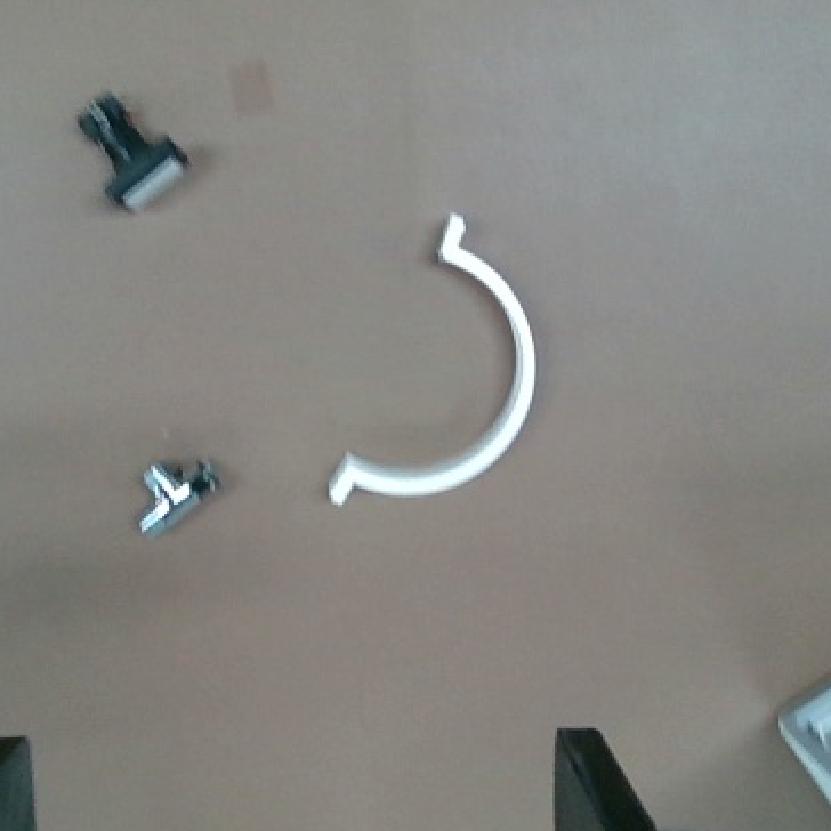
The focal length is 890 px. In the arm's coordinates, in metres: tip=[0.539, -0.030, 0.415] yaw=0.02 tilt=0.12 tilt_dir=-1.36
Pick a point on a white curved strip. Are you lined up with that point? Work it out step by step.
White curved strip: at (355, 475)
Going straight down, the gripper lands at: (323, 382)
Gap right in the image: about 0.020 m
Gap up in the image: about -0.060 m
Image right, in the arm's axes = (cos(yaw), sin(yaw)) = (cos(0.02), sin(0.02)) = (1.000, 0.020)
Image up, in the arm's axes = (-sin(yaw), cos(yaw)) = (-0.020, 1.000)
Move = gap right * image right + gap up * image up = 0.020 * (1.000, 0.020) + (-0.060) * (-0.020, 1.000) = (0.021, -0.060) m
Target = tip + move = (0.539, -0.030) + (0.021, -0.060) = (0.560, -0.090) m
Length of the move = sqrt(0.021^2 + (-0.060)^2) = 0.064 m
Lined up (within 0.02 m)? 0.064 >= 0.02, so no
